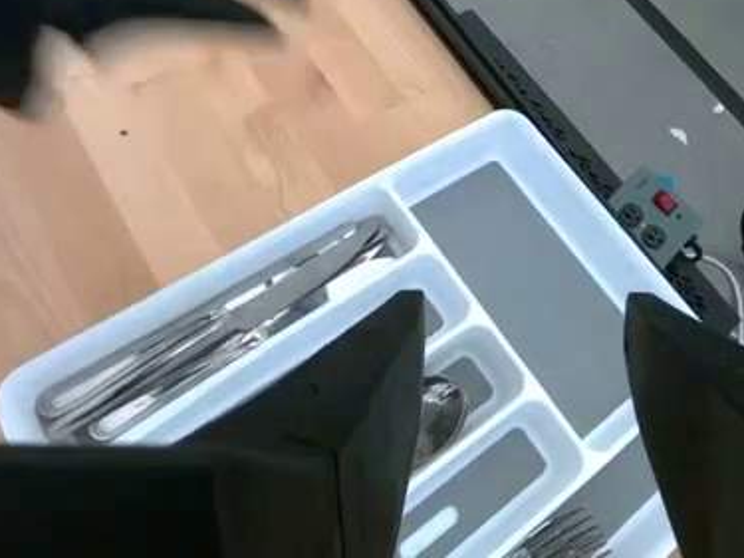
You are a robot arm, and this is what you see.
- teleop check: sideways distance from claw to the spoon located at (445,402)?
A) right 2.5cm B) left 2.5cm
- B) left 2.5cm
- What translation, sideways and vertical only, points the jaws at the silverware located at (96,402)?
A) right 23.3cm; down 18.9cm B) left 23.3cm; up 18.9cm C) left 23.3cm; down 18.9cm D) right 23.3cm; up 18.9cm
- C) left 23.3cm; down 18.9cm
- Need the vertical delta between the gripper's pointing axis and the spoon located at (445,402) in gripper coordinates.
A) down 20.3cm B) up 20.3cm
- A) down 20.3cm
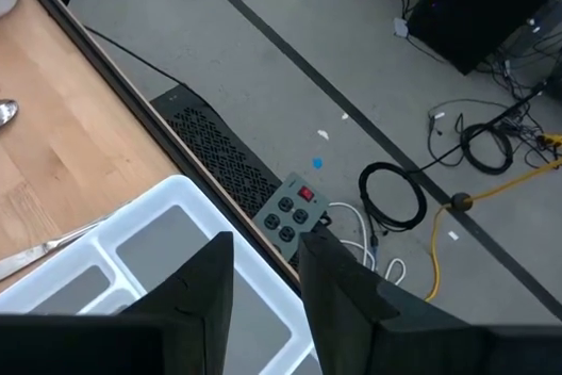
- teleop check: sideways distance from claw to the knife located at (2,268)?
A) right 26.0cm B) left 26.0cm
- B) left 26.0cm
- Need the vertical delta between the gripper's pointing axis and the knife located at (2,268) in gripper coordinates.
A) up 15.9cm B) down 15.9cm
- B) down 15.9cm
